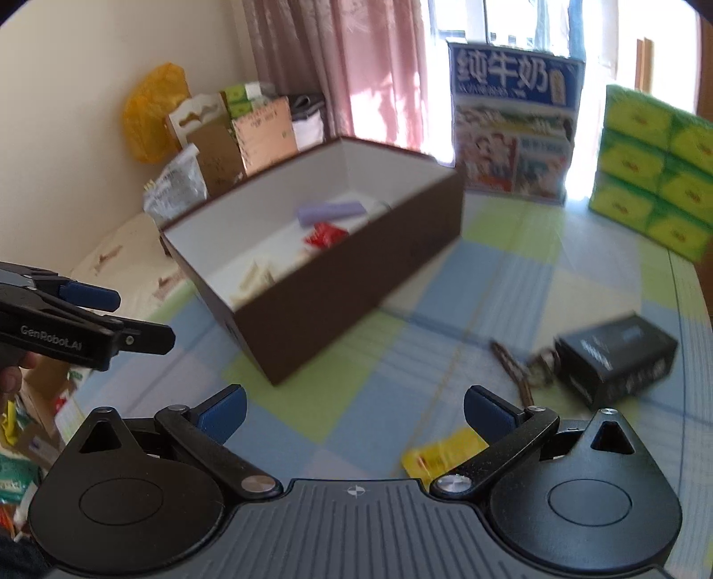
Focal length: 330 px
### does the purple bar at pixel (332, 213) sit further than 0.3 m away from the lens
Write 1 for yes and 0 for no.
1

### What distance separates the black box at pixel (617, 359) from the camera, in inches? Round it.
9

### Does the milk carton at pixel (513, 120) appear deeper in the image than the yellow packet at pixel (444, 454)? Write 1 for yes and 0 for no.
1

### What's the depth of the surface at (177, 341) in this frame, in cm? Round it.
39

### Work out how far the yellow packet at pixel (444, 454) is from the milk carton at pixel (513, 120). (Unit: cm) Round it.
49

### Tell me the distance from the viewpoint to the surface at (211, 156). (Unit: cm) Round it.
109

